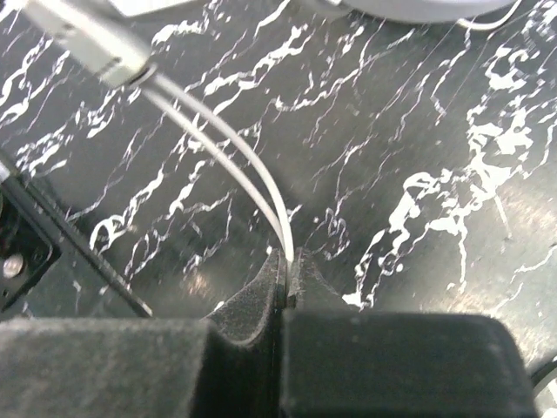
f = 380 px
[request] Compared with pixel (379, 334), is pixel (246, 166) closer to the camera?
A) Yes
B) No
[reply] B)
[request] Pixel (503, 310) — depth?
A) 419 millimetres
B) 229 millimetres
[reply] B)
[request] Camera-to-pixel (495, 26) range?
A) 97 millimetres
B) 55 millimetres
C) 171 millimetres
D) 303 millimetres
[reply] D)
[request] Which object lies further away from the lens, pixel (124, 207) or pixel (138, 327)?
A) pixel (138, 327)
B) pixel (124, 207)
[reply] B)
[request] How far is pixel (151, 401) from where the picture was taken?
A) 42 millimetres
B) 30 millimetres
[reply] B)
